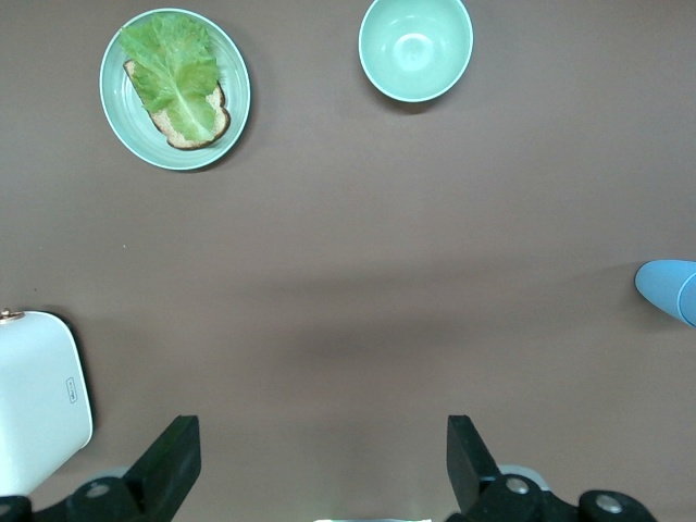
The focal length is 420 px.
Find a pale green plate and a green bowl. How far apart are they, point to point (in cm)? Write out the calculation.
Pale green plate: pixel (132, 124), depth ≈ 56.6 cm
Green bowl: pixel (414, 42), depth ≈ 53.2 cm
Difference in the image plane ≈ 38.8 cm
Depth difference = 56.6 - 53.2 = 3.4 cm
Total distance = sqrt(difference in the image plane^2 + depth difference^2) = sqrt(38.8^2 + 3.4^2) = 38.9 cm
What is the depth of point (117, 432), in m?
0.678
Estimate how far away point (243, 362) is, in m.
0.643
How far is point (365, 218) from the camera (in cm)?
59.1
